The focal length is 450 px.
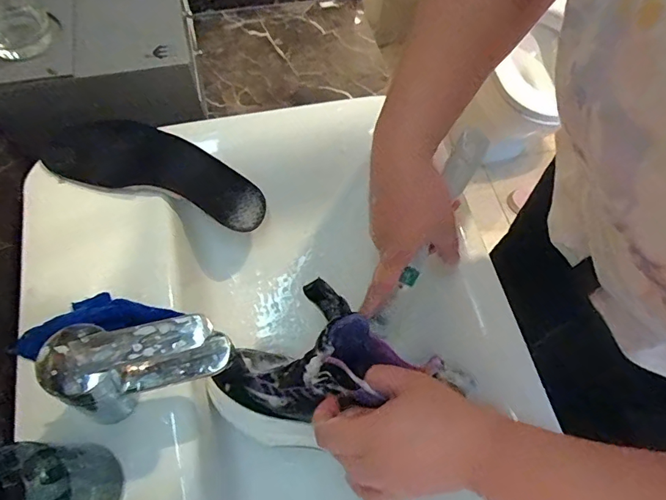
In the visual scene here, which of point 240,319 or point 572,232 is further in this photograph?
point 240,319

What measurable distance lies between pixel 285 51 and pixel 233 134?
10.22 inches

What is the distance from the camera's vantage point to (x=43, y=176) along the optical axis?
443 mm

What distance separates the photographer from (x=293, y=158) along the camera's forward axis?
52.9cm

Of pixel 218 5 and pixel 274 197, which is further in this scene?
pixel 218 5

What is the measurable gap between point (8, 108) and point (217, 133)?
8.08 inches

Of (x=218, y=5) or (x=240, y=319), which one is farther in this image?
(x=218, y=5)

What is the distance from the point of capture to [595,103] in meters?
0.224

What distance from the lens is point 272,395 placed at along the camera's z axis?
40.3cm

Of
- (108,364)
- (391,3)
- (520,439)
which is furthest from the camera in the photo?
(391,3)

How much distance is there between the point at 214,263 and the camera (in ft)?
1.731

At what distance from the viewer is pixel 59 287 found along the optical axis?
16.45 inches

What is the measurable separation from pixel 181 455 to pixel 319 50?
1.945 feet

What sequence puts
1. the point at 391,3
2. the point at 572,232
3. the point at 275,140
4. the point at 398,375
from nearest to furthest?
the point at 398,375 → the point at 572,232 → the point at 275,140 → the point at 391,3

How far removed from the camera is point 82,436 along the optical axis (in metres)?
0.363

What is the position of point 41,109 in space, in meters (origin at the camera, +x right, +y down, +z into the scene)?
(-0.298, -0.144, 0.462)

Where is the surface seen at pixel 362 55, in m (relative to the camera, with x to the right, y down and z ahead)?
(0.045, -0.301, 0.702)

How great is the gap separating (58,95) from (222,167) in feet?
0.576

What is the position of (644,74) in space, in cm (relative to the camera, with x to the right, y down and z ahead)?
(13.4, -7.5, 19.4)

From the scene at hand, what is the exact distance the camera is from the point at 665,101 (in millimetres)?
189

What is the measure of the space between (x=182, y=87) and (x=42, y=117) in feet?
0.472

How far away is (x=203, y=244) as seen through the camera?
0.517 m

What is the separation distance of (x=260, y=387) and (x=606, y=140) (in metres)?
0.329
